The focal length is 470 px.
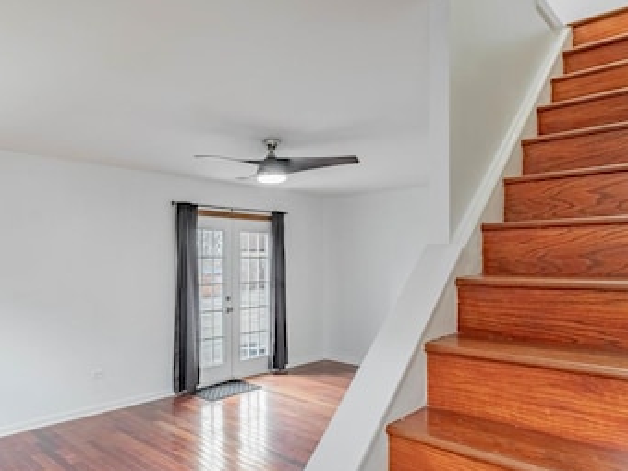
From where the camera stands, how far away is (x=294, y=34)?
201 centimetres

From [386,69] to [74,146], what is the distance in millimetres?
2580

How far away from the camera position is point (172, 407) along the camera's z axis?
4.41 m

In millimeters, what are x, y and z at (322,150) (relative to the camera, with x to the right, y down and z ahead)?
(37, -691, 4033)

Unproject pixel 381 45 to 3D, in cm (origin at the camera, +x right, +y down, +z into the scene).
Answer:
(27, -81, 215)

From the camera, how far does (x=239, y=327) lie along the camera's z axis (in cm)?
569

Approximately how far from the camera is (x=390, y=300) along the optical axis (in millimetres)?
6477

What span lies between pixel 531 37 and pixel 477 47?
0.62 meters

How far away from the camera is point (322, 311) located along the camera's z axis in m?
6.91

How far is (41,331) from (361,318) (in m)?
4.13

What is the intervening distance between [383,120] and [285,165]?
0.72 metres

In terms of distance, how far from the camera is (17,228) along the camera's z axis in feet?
12.1

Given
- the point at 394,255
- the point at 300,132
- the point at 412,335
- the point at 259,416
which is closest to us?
the point at 412,335

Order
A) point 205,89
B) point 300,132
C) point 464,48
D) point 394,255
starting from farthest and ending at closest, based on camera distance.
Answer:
1. point 394,255
2. point 300,132
3. point 205,89
4. point 464,48

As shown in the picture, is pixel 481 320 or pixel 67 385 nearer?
pixel 481 320

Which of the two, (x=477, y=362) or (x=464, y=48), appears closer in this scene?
(x=477, y=362)

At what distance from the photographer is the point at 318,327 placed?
22.4ft

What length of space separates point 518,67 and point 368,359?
1.53m

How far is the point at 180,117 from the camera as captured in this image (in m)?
3.00

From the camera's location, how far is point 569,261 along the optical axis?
1601 millimetres

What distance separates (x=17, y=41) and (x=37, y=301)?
2.63 meters

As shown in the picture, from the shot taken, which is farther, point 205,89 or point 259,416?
point 259,416

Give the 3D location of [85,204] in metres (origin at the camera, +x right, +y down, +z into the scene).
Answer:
(-2.14, -0.29, 4.19)
